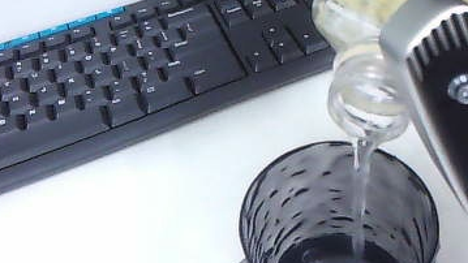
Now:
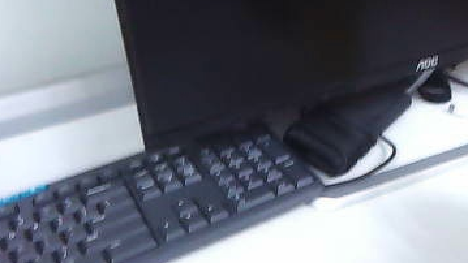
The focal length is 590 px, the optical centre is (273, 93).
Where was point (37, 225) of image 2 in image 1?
[114, 48]
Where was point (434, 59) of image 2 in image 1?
out of view
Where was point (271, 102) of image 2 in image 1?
out of view
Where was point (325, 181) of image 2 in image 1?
hidden
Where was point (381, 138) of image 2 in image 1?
out of view
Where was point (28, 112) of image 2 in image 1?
out of view
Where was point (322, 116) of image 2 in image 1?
out of view
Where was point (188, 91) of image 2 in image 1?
out of view
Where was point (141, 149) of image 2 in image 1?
out of view
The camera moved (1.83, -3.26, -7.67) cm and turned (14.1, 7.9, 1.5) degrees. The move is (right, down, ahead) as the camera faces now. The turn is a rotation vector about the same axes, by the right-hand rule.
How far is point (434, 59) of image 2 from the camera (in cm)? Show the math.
In image 1: out of view, so can't triangulate
Depth ≈ 56.1 cm
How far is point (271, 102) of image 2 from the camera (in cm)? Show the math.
In image 1: out of view, so can't triangulate
Depth ≈ 50.5 cm
